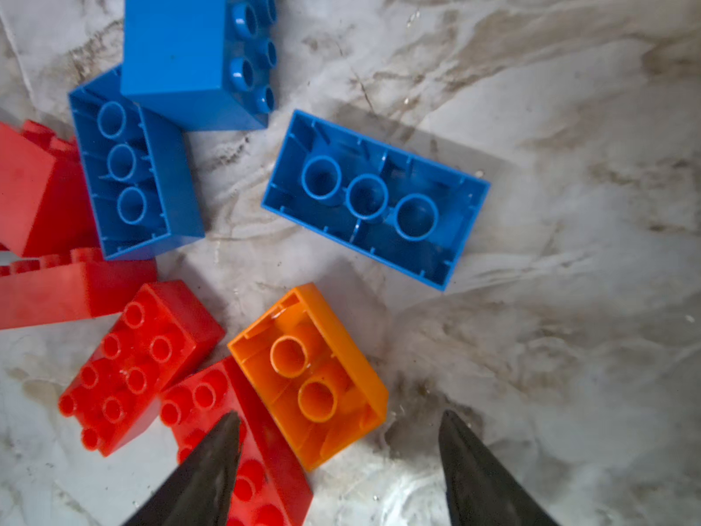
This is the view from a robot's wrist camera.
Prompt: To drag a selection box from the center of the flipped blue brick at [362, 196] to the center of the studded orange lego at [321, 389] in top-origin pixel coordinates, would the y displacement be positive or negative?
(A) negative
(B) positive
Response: (B)

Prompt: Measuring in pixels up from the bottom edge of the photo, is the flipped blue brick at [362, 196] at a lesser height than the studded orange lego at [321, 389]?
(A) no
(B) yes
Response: (A)

